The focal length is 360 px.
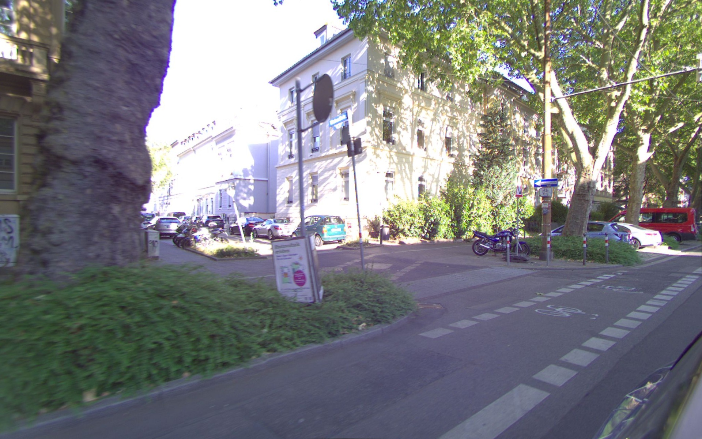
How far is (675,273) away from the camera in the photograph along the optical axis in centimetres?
995

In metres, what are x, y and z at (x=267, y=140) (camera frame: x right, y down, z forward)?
(-8.91, -8.20, 41.26)

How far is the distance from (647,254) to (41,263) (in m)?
20.4

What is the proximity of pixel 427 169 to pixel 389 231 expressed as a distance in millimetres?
7328

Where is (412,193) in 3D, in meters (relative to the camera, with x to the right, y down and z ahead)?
(4.43, -1.40, 24.34)

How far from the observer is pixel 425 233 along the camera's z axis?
20197 millimetres

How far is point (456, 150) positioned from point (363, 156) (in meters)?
10.0

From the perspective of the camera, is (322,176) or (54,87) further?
(322,176)

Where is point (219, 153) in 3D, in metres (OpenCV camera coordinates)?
(-15.44, -7.17, 44.10)

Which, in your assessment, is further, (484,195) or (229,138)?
(229,138)

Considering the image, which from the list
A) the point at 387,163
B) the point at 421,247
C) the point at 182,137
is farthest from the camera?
the point at 182,137

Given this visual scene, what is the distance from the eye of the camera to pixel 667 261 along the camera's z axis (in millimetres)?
13216

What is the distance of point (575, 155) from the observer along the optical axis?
1610 cm

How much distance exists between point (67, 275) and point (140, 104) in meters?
1.95

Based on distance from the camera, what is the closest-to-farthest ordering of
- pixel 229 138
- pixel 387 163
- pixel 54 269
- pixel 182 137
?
1. pixel 54 269
2. pixel 387 163
3. pixel 229 138
4. pixel 182 137

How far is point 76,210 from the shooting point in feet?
12.4

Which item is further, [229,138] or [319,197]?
[229,138]

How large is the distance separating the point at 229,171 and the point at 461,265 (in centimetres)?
3496

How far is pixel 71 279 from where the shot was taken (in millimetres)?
3602

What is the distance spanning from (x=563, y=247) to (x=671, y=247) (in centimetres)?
1144

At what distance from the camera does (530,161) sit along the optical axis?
37251 mm

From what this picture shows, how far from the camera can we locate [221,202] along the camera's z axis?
44139 mm

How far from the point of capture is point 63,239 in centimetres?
370
